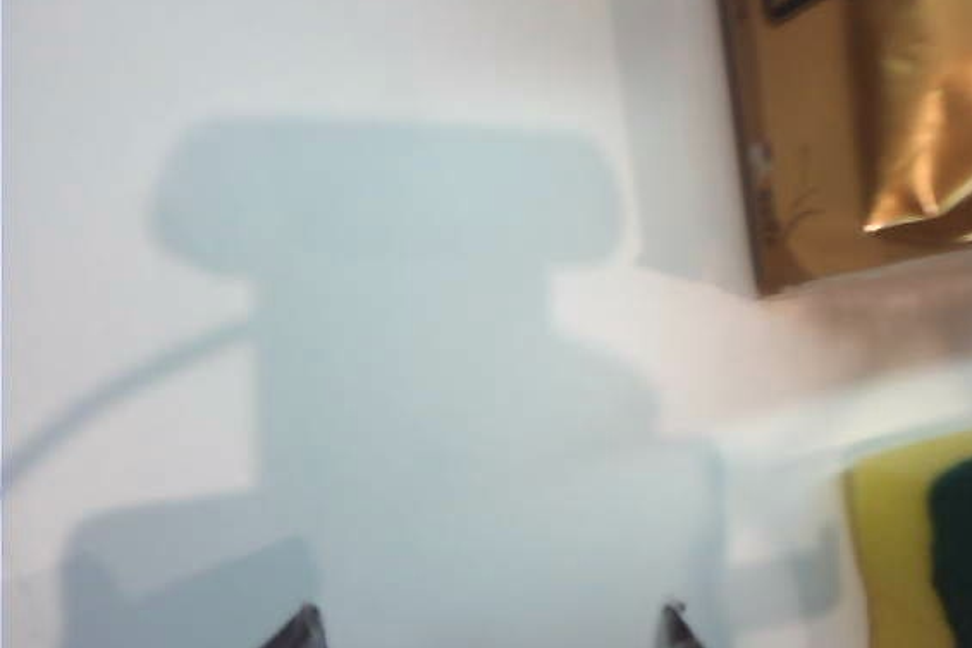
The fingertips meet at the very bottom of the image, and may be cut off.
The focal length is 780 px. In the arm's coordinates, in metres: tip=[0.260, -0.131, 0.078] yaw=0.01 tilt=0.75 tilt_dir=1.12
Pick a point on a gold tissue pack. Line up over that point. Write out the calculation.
Gold tissue pack: pixel (904, 42)
Going straight down, the gripper lands at: (397, 566)
Offset right in the image ≈ 0.073 m
Offset up in the image ≈ 0.095 m
Image right, in the arm's axes = (cos(yaw), sin(yaw)) = (cos(0.01), sin(0.01)) = (1.000, 0.010)
Image up, in the arm's axes = (-sin(yaw), cos(yaw)) = (-0.010, 1.000)
Move = offset right × image right + offset up × image up = 0.073 × (1.000, 0.010) + 0.095 × (-0.010, 1.000) = (0.072, 0.096) m
Target = tip + move = (0.260, -0.131) + (0.072, 0.096) = (0.332, -0.035) m
Length of the move = √(0.072² + 0.096²) = 0.120 m
Lined up before the move (within 0.02 m)? 0.120 ≥ 0.02, so no
